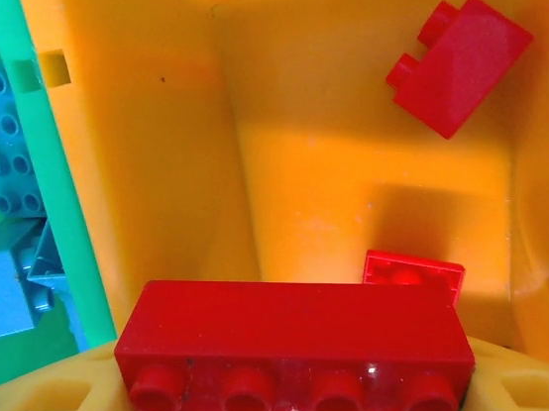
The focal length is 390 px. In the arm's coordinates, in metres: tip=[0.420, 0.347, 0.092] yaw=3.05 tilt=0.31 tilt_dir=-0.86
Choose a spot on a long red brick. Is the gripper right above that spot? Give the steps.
Long red brick: at (292, 354)
Going straight down, the gripper lands at: (293, 358)
Error right in the picture ≈ 0.005 m
Error up in the picture ≈ 0.018 m
Picture right, in the arm's axes = (cos(yaw), sin(yaw)) = (cos(3.05), sin(3.05)) = (-0.996, 0.091)
Picture up, in the arm's axes = (-sin(yaw), cos(yaw)) = (-0.091, -0.996)
Move = error right · picture right + error up · picture up = 0.005 · (-0.996, 0.091) + 0.018 · (-0.091, -0.996) = (-0.007, -0.017) m
Goal = tip + move = (0.420, 0.347) + (-0.007, -0.017) = (0.413, 0.330) m
Distance to move = √((-0.007)² + (-0.017)²) = 0.018 m
Lined up (within 0.02 m)? 0.018 < 0.02, so yes
